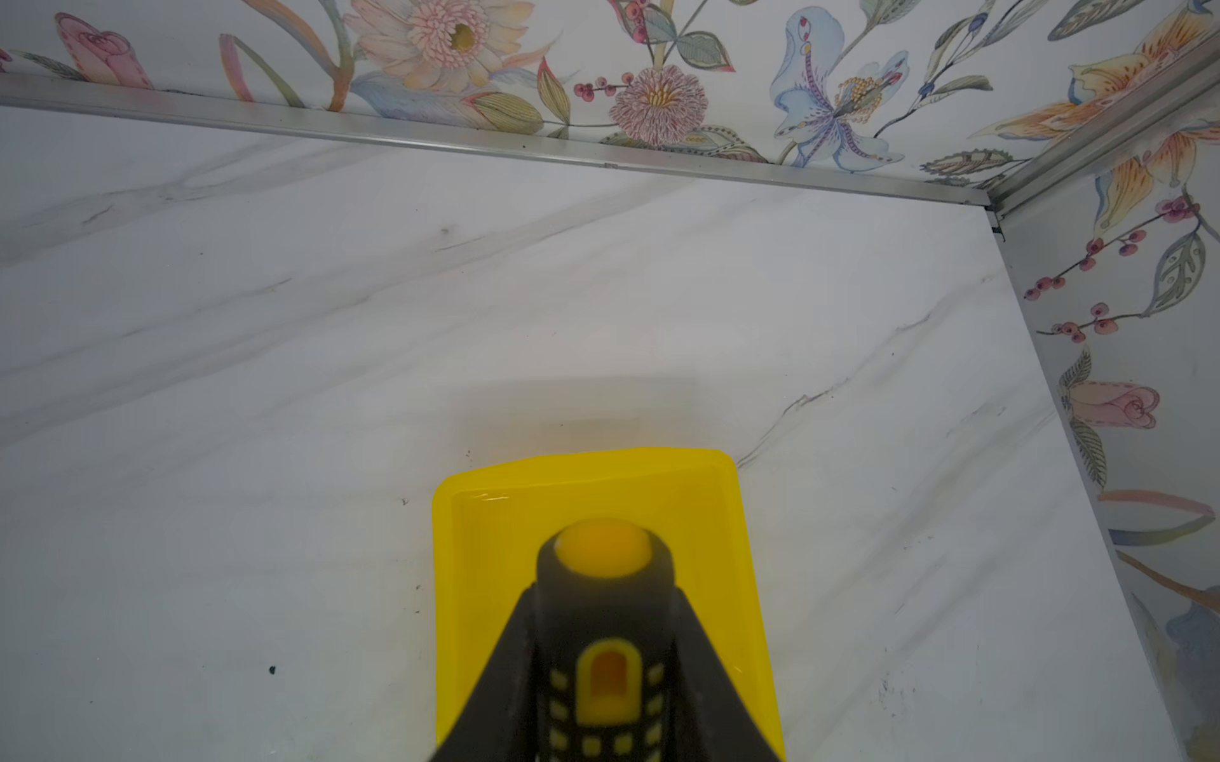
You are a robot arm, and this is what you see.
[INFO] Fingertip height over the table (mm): 223
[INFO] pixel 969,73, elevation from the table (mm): 104
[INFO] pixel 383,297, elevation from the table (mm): 0
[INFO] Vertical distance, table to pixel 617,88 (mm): 41
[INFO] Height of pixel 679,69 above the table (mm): 66
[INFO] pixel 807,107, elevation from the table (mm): 51
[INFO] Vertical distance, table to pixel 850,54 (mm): 101
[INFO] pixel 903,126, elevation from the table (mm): 46
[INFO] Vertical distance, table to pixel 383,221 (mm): 0
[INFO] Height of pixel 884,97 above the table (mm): 71
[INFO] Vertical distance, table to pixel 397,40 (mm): 53
